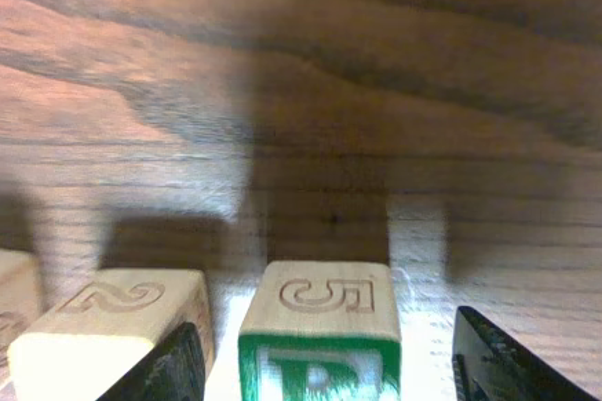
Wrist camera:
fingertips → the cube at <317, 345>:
16 mm
